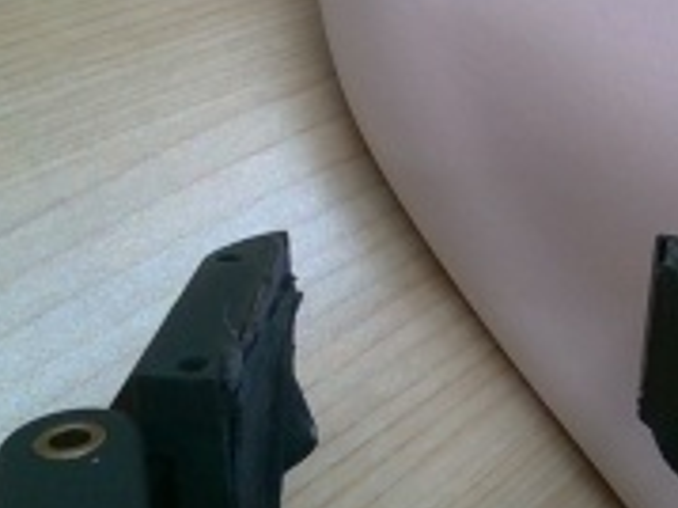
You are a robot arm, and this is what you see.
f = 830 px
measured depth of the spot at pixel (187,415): 3in.
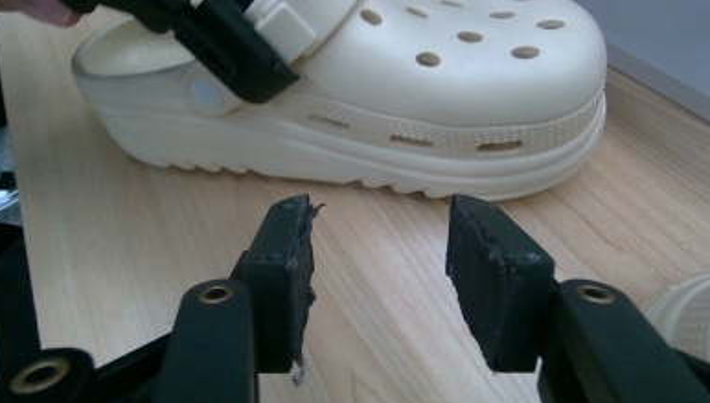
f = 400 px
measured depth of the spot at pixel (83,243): 9in.
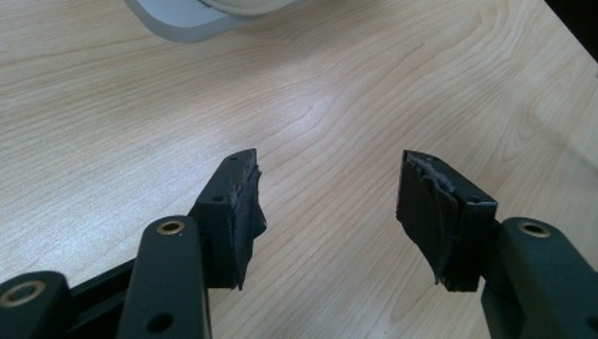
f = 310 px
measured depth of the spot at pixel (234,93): 7in.
